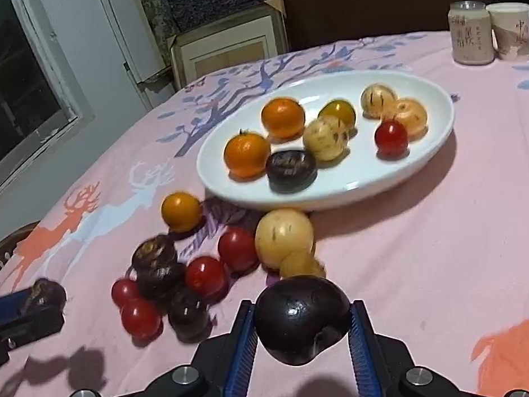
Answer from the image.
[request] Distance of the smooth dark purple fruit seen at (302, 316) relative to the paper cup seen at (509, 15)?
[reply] ~19.9 inches
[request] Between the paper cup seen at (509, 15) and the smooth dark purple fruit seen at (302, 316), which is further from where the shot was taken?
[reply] the paper cup
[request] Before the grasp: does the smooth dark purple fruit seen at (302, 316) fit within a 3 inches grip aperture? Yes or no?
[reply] yes
